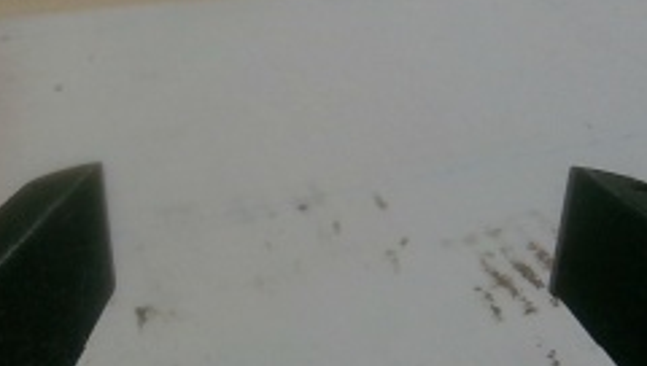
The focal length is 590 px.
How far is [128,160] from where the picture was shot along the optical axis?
0.250 metres

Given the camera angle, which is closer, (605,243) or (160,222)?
(605,243)

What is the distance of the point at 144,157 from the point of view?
0.829ft

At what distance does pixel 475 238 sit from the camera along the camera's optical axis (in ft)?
0.754

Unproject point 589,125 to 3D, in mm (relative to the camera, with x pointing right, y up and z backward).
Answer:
(129, 28, -296)

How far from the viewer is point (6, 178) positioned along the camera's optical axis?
235 millimetres

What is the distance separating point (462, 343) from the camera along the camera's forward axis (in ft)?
0.633

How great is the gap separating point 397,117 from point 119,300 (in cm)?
15.9

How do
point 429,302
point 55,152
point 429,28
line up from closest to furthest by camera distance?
point 429,302
point 55,152
point 429,28

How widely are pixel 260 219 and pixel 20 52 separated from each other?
0.190 metres

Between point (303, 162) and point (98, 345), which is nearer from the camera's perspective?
point (98, 345)

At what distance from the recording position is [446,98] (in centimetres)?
30.6

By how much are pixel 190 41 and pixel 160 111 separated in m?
0.073

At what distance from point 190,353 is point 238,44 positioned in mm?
206

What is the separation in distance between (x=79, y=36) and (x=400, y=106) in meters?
0.191

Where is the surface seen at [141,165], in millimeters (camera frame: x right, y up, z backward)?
(-79, 8, -248)

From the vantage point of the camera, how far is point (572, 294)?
0.336ft

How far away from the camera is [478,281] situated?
213mm

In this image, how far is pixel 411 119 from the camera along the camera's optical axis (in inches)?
11.40

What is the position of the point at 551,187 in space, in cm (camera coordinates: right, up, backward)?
(9.6, -0.2, -25.7)

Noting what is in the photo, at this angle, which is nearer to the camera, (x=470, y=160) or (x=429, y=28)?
(x=470, y=160)

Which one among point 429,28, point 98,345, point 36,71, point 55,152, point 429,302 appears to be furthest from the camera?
point 429,28

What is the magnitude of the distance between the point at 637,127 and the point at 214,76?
0.213 metres
